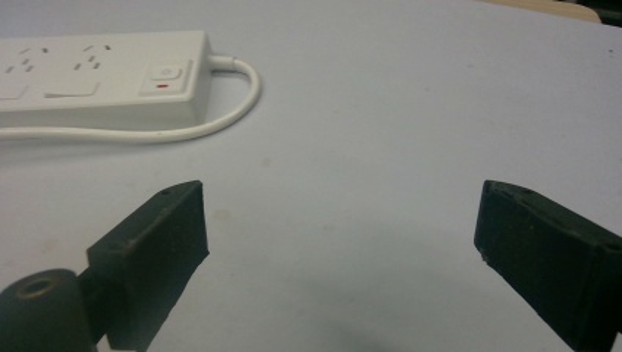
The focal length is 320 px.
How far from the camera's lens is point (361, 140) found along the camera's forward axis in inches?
8.24

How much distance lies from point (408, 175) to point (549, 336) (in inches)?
3.89

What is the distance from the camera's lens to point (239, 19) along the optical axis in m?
0.318

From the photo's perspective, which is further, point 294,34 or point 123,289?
point 294,34

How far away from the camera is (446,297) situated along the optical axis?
147 mm

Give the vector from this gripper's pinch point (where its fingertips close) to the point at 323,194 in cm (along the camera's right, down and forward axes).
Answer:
(-0.1, 0.4, 7.2)

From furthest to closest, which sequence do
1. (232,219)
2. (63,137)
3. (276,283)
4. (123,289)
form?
(63,137)
(232,219)
(276,283)
(123,289)

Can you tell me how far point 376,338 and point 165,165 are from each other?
155 mm

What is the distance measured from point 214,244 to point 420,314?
105 mm

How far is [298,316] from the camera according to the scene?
144 mm

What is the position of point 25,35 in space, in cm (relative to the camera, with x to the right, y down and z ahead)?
(-27.7, -13.6, 30.9)

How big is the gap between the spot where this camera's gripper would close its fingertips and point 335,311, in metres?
0.064

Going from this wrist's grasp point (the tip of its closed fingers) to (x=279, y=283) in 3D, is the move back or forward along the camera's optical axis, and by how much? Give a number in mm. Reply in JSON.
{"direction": "forward", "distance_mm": 41}

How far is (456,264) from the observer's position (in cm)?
15.6

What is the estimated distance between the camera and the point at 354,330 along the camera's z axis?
13.9cm

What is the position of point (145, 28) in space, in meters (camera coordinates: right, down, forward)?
(-0.162, -0.145, 0.312)

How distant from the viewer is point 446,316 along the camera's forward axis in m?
0.142

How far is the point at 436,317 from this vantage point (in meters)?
0.141

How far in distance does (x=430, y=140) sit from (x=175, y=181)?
163 millimetres

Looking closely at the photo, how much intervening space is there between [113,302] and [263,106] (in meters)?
0.188

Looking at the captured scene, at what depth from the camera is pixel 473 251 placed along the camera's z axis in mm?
161

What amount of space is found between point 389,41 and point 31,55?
28.7cm

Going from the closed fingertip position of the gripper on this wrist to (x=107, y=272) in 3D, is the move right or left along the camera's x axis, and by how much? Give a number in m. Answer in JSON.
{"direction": "left", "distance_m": 0.047}

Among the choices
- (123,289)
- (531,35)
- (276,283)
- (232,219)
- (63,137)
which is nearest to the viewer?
(123,289)

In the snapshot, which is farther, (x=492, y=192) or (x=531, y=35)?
(x=531, y=35)

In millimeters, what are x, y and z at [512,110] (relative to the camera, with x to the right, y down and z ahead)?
(144, -46, 226)

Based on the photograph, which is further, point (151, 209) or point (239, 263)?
point (239, 263)
